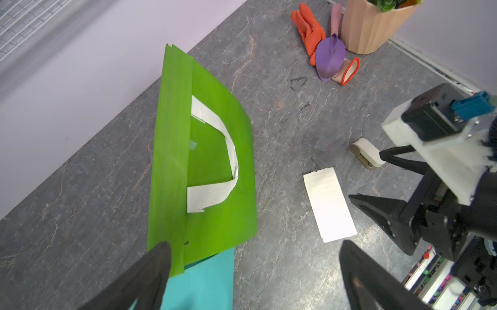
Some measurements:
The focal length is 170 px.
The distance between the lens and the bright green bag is 23 centimeters.
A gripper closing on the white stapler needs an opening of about 4 centimeters.
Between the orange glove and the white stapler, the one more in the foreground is the white stapler.
